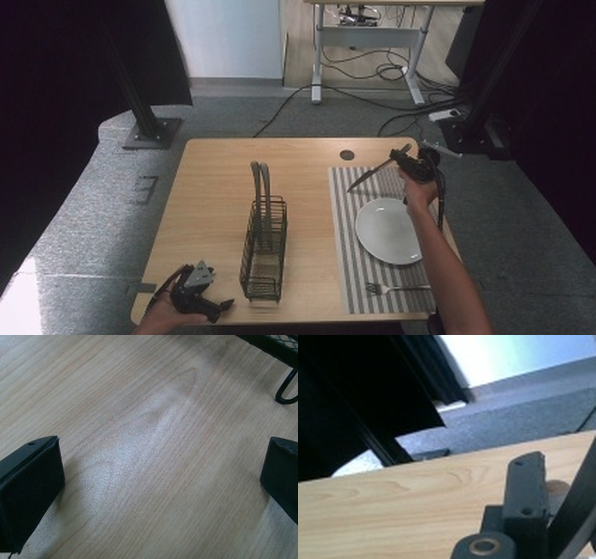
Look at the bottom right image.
[INFO] the surface at 443,466 z-depth: 0.43m
[INFO] the surface at 318,528 depth from viewpoint: 0.48m
[INFO] the surface at 483,363 vs the surface at 334,418 closest: The surface at 334,418
[INFO] camera-to-surface at 316,549 distance: 0.44m
